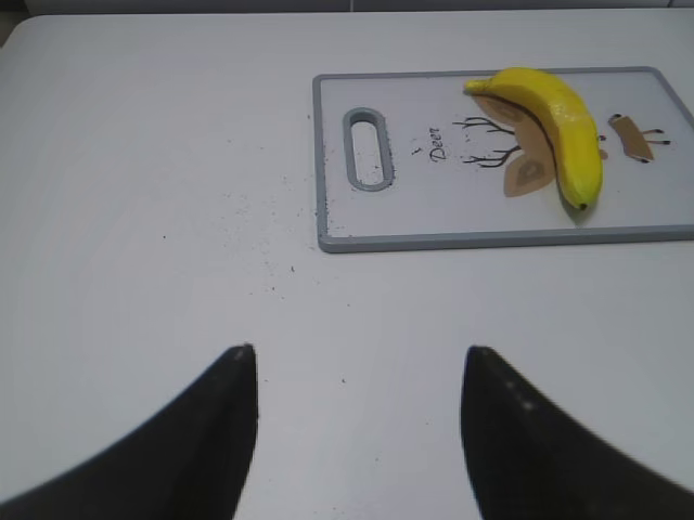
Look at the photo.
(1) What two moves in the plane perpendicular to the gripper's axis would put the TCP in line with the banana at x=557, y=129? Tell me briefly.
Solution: It needs 17.4cm right and 0.5cm up.
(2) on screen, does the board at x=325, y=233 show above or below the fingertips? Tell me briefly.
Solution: The board at x=325, y=233 appears above the fingertips in the picture.
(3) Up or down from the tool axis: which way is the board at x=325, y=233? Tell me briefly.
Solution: It's down.
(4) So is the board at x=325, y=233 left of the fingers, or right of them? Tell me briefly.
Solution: That's left.
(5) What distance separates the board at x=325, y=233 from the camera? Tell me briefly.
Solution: Around 42.8cm.
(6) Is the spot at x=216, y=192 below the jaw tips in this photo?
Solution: No.
